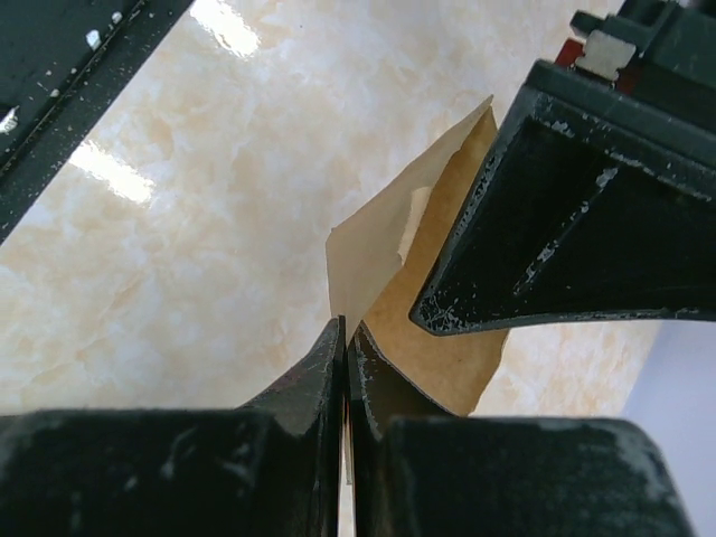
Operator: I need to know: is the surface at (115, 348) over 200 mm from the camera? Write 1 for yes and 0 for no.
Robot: 1
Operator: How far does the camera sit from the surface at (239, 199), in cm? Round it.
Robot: 29 cm
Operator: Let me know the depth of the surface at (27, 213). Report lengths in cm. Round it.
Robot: 23 cm
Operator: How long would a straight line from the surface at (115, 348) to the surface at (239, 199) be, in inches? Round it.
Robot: 5 in
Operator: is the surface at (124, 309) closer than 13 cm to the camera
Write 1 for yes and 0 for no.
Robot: 0
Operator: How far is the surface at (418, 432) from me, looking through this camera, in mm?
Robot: 33 mm
